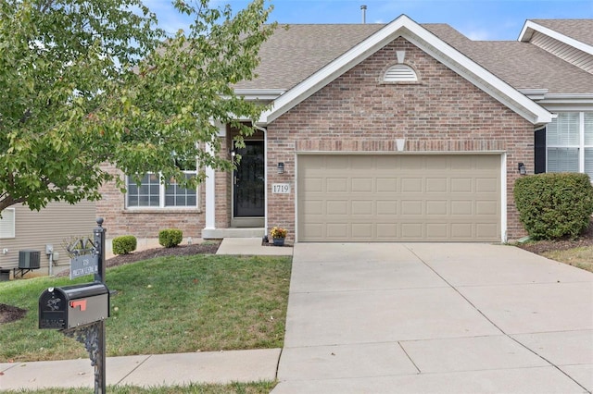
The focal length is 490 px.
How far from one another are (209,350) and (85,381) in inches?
51.1

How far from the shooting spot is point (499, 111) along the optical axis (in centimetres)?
1202

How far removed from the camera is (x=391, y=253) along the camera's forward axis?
35.2ft

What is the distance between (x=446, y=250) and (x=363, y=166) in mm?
2844

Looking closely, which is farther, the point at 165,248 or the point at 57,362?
the point at 165,248

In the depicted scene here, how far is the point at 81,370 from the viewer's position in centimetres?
508

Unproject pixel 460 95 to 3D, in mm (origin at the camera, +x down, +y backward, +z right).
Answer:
(-2473, -12039, 4009)

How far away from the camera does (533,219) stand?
444 inches

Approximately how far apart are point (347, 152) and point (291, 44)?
5819 millimetres

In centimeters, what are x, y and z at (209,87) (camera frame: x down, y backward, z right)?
(-152, -686, -120)

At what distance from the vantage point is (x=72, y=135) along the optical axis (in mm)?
5633

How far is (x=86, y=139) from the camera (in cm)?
596

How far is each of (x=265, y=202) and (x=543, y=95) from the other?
7647 millimetres

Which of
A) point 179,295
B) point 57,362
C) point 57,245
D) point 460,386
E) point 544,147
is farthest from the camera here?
point 57,245

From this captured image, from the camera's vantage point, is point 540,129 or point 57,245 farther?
point 57,245

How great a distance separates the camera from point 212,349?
5.50 metres

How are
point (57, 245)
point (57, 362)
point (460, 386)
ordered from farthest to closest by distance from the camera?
point (57, 245)
point (57, 362)
point (460, 386)

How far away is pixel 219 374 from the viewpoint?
184 inches

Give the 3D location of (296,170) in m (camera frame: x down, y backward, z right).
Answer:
(-0.65, -12.19, -0.01)

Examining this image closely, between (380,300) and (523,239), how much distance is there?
6493 mm

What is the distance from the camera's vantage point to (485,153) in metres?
12.1

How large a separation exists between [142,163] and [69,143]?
4.37 ft
